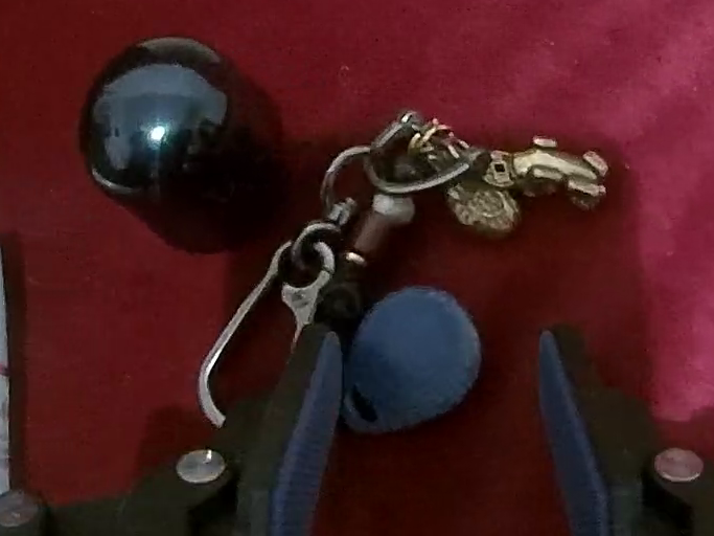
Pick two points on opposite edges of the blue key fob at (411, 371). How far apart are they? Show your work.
True size ≈ 2.7 cm
Edge pixels: (411, 287), (411, 428)
Size in the image = 428 − 287 = 141 px
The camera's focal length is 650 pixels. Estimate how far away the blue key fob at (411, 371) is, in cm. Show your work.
Depth = focal length × true size / size in the image = 650 × 2.7 / 141 = 12.4 cm
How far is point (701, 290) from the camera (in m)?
0.132
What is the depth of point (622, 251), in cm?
13.7
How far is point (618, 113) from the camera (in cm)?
15.1
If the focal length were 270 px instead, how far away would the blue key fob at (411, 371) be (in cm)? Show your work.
Depth = focal length × true size / size in the image = 270 × 2.7 / 141 = 5.2 cm
